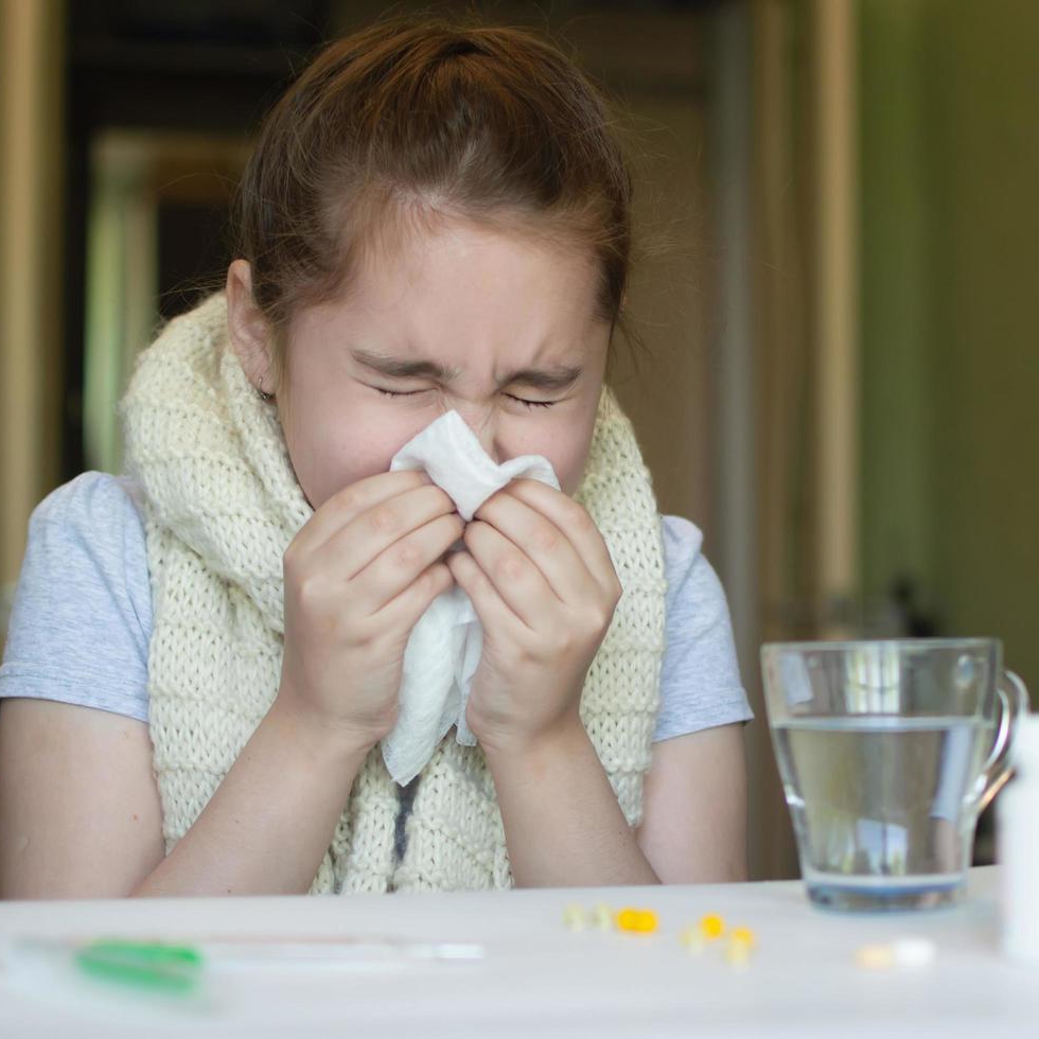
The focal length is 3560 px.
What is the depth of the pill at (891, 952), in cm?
110.9
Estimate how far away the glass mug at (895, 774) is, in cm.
119.1
